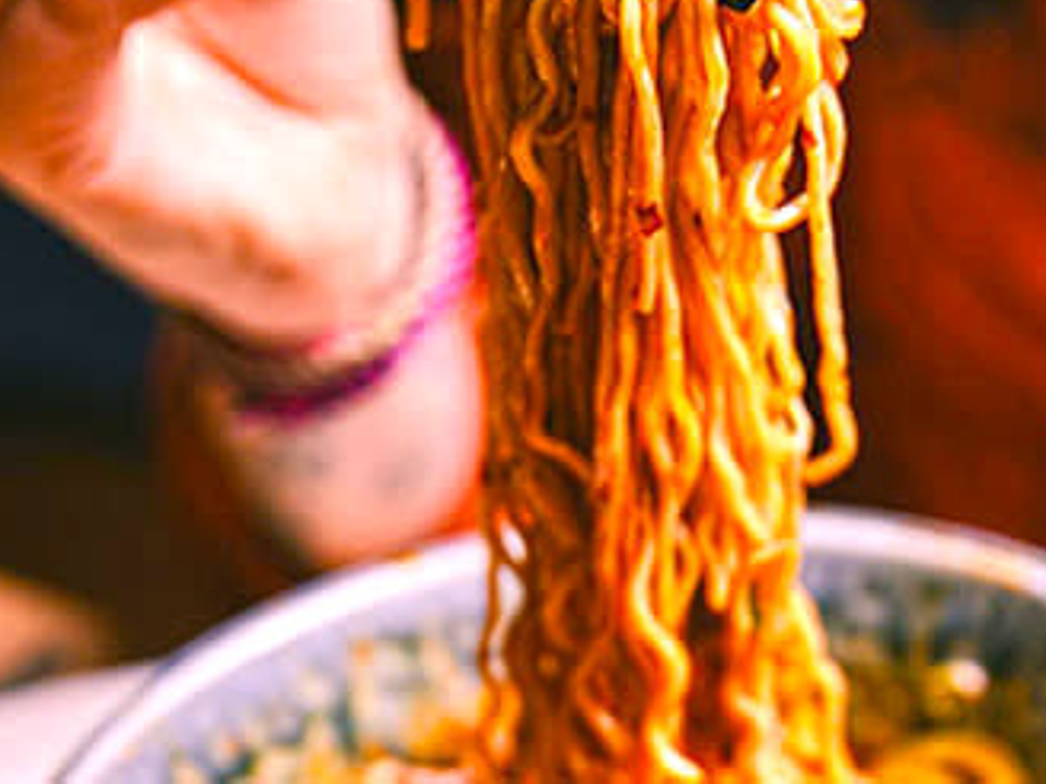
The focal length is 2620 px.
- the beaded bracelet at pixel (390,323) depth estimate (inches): 23.2
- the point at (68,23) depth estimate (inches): 19.2
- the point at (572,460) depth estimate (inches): 18.8
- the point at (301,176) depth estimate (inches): 21.9
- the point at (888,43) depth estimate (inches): 25.8
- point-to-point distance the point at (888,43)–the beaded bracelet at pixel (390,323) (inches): 6.0
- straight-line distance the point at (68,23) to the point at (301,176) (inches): 3.2
